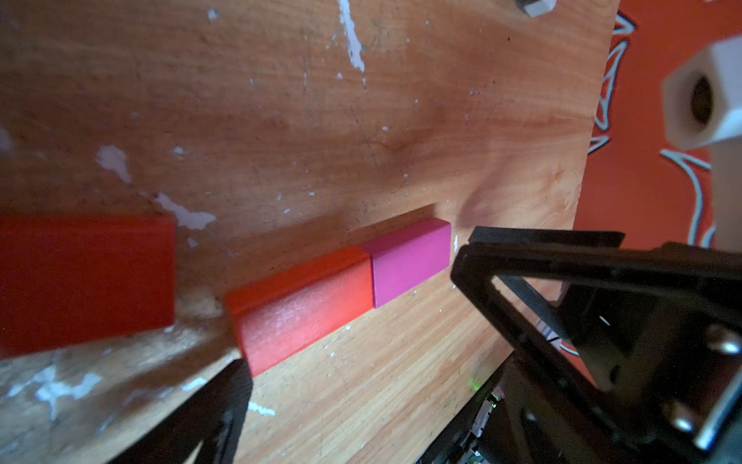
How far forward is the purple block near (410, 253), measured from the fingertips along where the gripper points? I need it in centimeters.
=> 5.3 cm
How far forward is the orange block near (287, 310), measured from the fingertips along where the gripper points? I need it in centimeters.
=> 1.1 cm
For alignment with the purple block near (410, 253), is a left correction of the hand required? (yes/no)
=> no
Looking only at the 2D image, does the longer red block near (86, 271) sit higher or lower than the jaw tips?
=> higher
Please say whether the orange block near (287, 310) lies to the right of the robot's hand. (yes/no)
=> no
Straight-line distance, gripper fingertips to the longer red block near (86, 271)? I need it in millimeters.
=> 87 mm
